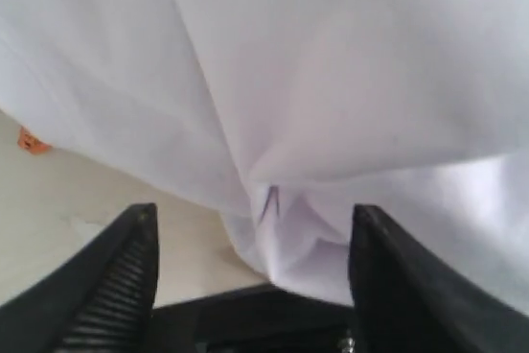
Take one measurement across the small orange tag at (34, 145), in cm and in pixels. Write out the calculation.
True size ≈ 1.6 cm
Edge pixels: (19, 135), (45, 153)
Size in the image = sqrt((45 - 19)^2 + (153 - 135)^2) = 32 px
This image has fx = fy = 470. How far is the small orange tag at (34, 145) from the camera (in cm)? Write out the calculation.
Distance = focal length * true size / size in the image = 470 * 1.6 / 32 = 23.5 cm
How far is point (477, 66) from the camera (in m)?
0.197
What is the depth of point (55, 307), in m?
0.072
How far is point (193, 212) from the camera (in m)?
0.256
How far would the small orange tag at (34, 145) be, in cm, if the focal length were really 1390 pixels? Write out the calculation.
Distance = focal length * true size / size in the image = 1390 * 1.6 / 32 = 69.5 cm
